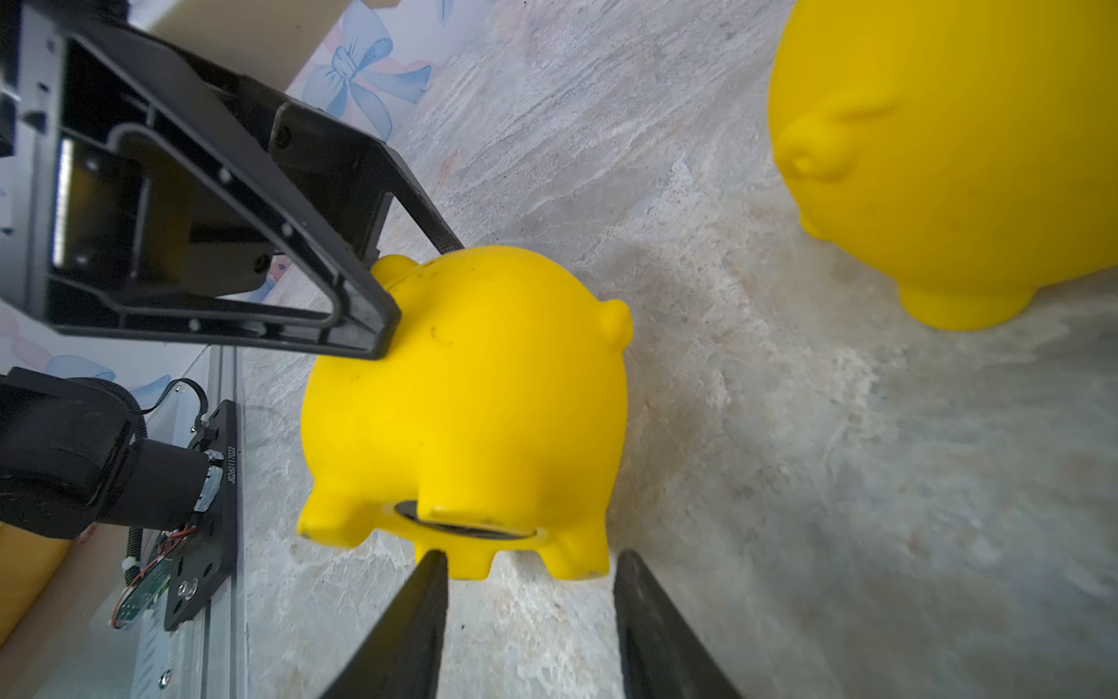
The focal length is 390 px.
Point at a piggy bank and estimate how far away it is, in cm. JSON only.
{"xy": [463, 440], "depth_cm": 9.2}
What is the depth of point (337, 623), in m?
0.208
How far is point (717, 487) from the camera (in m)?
0.139
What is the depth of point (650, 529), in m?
0.145
